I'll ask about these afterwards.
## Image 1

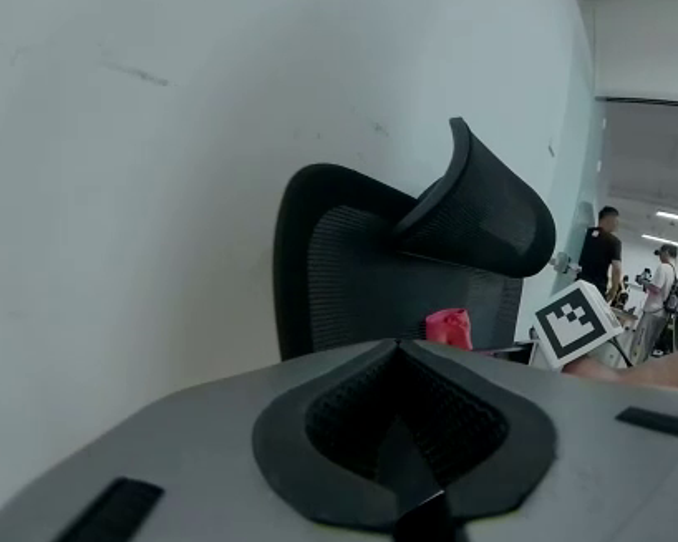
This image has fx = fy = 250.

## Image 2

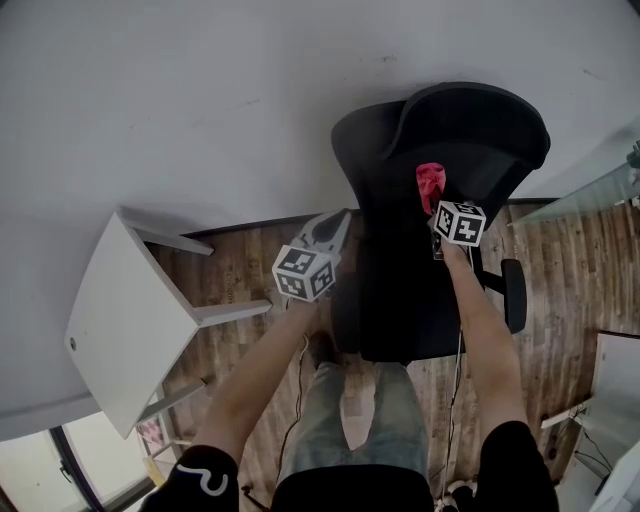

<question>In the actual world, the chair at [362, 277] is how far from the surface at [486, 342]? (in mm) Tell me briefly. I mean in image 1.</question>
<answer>The distance is about 327 mm.</answer>
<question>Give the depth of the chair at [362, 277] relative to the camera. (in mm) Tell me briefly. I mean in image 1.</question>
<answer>Maybe 272 mm.</answer>
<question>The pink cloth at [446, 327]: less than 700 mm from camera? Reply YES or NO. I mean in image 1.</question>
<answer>YES.</answer>
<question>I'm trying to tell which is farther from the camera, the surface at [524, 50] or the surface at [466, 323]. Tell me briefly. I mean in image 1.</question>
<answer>The surface at [524, 50] lies farther out.</answer>
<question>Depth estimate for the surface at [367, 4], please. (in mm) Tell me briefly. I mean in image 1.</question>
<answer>The camera is 224 mm from the surface at [367, 4].</answer>
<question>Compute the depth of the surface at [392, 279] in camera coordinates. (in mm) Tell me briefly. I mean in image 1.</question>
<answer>292 mm from the camera.</answer>
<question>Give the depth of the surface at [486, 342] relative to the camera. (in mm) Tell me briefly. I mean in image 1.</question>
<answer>I'd say 430 mm.</answer>
